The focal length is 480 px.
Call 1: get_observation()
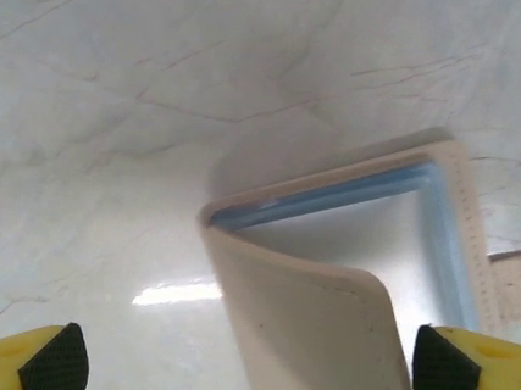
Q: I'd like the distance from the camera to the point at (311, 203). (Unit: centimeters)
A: 14.8 cm
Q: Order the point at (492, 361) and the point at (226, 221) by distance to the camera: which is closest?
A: The point at (492, 361)
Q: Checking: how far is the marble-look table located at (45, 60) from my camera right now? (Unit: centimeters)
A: 13.9 cm
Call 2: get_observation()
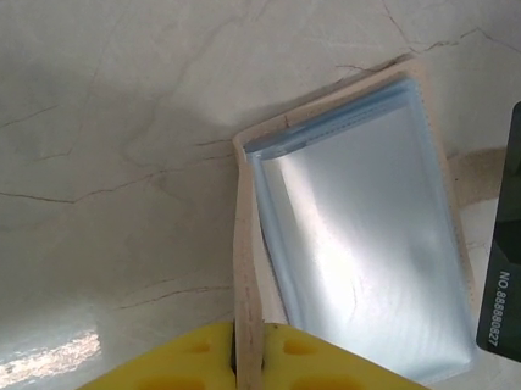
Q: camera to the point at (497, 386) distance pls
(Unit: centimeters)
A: 22.1 cm
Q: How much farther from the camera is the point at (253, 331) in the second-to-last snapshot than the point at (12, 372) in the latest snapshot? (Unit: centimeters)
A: 3.6 cm
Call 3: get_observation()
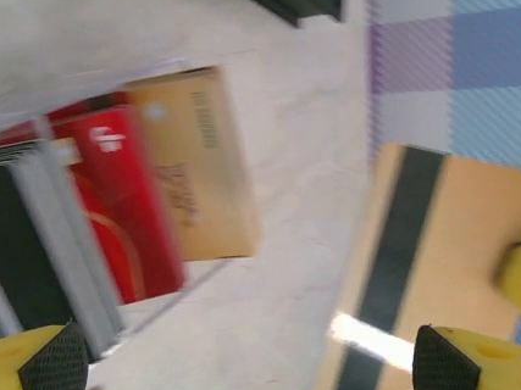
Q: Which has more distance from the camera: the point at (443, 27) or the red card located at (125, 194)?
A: The point at (443, 27)
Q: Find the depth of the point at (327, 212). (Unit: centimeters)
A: 48.3 cm
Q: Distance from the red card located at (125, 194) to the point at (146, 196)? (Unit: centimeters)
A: 0.8 cm
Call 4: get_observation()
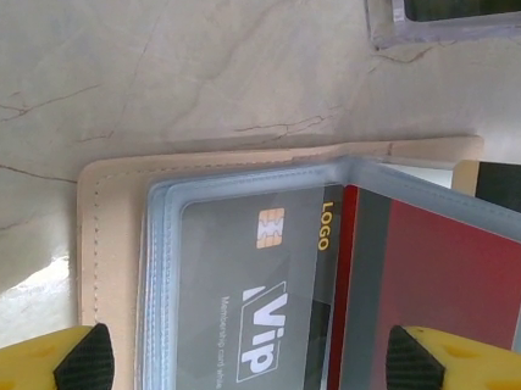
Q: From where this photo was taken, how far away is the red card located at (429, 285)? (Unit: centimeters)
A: 12.9 cm
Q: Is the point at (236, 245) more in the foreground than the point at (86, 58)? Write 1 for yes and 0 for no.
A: 0
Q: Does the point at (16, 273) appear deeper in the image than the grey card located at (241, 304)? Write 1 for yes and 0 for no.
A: 0
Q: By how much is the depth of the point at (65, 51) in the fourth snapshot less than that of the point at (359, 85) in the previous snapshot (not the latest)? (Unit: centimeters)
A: 43.5 cm
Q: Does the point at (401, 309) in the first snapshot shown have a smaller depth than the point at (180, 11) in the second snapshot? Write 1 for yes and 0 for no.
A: 0
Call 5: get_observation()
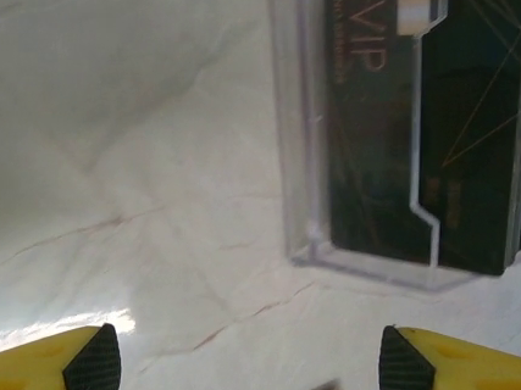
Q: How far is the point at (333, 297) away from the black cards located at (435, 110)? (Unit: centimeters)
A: 8.7 cm
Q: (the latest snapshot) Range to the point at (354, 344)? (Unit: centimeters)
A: 20.6 cm
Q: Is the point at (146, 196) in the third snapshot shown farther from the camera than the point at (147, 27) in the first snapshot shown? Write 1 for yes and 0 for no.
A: 1
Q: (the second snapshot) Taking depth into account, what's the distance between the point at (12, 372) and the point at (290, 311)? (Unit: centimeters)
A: 7.6 cm
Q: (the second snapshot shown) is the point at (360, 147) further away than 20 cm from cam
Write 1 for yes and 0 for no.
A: 0
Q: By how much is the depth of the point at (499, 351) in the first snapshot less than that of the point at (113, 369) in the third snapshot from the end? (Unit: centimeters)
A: 18.4 cm
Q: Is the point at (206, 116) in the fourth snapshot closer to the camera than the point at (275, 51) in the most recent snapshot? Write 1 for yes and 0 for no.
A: 1
